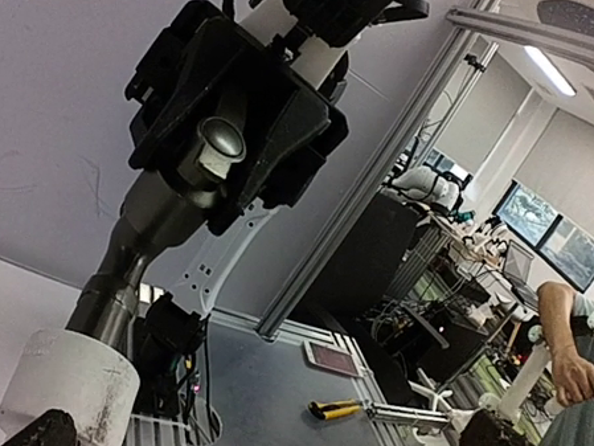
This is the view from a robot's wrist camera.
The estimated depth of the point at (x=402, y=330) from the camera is 2734 millimetres.
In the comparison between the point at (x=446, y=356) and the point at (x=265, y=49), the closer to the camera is the point at (x=265, y=49).
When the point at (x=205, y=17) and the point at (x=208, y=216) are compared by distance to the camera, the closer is the point at (x=208, y=216).
